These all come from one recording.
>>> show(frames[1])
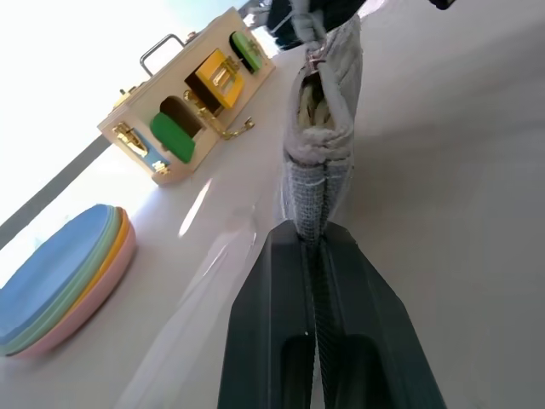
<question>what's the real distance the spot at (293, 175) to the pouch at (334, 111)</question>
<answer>0.7 inches.</answer>
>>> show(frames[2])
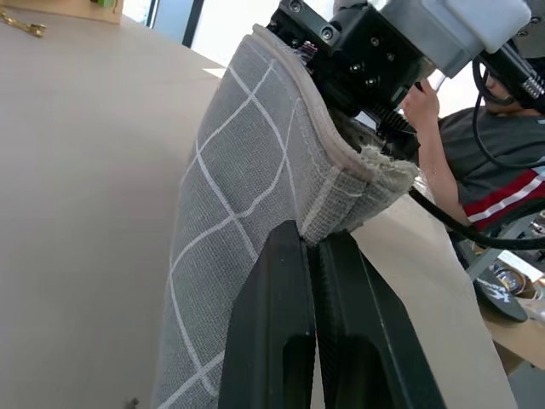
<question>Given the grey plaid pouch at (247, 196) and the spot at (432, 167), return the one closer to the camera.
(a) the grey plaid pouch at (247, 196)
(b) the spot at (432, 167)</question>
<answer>a</answer>
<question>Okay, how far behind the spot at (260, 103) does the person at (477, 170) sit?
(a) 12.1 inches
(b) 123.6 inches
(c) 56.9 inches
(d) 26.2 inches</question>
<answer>d</answer>
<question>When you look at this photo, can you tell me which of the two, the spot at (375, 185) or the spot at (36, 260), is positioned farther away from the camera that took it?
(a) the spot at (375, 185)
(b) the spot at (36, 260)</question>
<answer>b</answer>
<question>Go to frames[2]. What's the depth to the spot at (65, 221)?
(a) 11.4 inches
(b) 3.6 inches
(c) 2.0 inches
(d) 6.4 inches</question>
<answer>d</answer>
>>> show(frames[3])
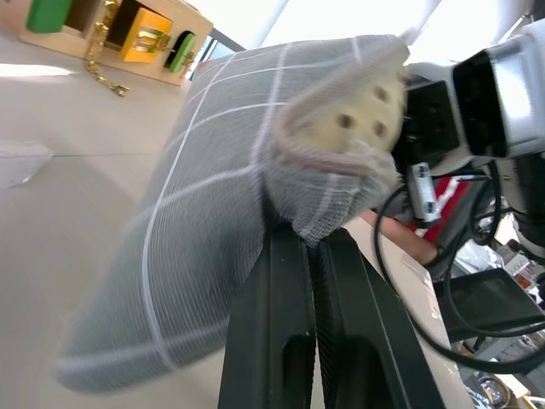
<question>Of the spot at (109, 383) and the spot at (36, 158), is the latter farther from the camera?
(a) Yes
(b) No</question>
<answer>a</answer>
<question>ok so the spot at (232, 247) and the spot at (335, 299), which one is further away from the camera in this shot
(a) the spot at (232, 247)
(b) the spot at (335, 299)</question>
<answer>a</answer>
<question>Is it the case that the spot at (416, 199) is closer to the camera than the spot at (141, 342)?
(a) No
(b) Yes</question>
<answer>a</answer>
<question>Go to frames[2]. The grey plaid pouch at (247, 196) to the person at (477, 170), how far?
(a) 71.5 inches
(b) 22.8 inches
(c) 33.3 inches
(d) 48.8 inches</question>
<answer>c</answer>
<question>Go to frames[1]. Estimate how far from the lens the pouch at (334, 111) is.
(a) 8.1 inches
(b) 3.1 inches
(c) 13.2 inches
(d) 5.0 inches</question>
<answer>b</answer>
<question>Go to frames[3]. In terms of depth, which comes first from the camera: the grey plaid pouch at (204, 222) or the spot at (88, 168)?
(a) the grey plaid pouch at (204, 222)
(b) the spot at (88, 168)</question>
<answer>a</answer>
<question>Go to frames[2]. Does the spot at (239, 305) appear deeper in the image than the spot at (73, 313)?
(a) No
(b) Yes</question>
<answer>a</answer>
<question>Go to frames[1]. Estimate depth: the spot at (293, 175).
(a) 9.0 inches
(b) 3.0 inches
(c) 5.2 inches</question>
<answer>b</answer>
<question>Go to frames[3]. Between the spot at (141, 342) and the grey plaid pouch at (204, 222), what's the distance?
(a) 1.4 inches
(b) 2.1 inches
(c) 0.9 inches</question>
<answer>a</answer>
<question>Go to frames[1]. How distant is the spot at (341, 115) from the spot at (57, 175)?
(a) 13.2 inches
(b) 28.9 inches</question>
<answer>b</answer>
